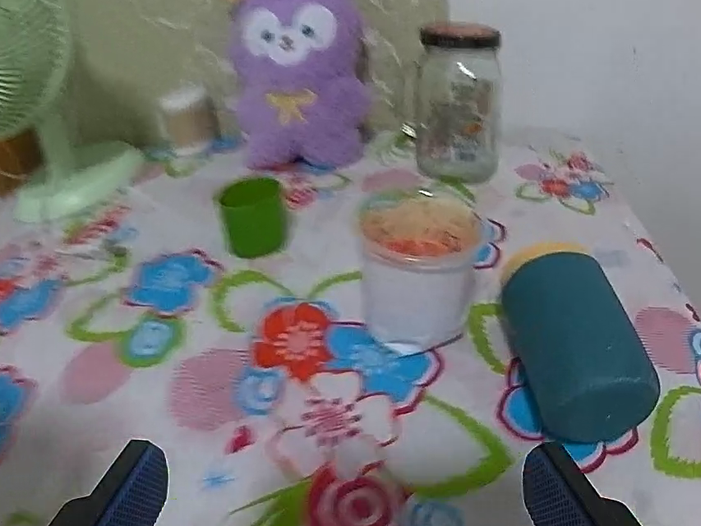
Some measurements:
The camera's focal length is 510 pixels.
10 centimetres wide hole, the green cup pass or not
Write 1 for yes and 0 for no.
1

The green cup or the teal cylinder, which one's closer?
The teal cylinder.

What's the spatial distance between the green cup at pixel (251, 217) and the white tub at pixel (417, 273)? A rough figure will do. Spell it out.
Sixteen centimetres.

